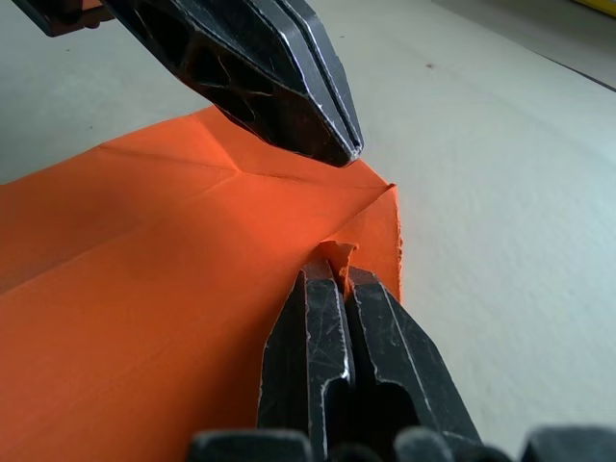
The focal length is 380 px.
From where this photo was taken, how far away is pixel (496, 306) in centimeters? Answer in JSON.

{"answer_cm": 10.3}

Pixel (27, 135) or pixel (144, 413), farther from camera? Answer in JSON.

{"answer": "pixel (27, 135)"}

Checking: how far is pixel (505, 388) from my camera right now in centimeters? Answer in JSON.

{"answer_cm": 9.0}

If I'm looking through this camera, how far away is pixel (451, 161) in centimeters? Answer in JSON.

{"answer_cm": 13.7}

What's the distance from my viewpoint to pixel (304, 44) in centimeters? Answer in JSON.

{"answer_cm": 7.7}

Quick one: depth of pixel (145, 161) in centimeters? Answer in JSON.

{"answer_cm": 13.0}

